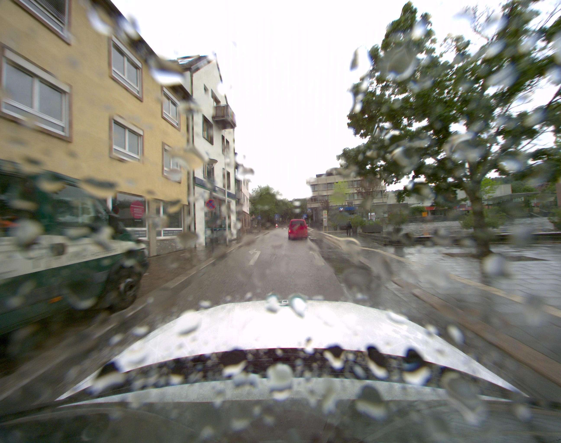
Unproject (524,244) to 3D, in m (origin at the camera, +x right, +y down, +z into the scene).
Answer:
(12.11, 1.23, 10.59)

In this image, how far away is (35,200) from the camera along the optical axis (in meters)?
2.50

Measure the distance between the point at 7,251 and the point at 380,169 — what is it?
1212cm

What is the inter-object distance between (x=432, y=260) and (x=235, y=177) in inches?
758

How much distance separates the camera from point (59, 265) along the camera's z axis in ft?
8.84

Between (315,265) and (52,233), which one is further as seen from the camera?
(315,265)

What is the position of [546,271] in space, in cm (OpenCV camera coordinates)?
(640, 123, 513)

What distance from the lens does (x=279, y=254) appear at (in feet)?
33.1

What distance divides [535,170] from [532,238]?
6.81m

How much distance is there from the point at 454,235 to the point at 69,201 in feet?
51.5

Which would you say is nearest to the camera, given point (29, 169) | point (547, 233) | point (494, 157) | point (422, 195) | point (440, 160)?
point (29, 169)

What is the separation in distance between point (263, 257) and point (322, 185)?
59.4 meters

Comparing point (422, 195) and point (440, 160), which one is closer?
point (440, 160)

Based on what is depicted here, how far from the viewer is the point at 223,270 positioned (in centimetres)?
675

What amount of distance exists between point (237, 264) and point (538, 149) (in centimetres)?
1088

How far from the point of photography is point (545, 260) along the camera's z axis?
6.10m

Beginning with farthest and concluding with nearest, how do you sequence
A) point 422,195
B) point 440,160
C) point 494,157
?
point 422,195 → point 440,160 → point 494,157

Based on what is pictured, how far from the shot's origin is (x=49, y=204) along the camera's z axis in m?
2.64

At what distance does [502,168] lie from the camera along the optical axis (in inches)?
271

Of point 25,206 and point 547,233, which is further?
point 547,233

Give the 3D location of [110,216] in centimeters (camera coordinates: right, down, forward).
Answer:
(-281, -5, 340)

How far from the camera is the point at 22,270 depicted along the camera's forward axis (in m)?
2.32

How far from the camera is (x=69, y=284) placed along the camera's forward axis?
9.23ft
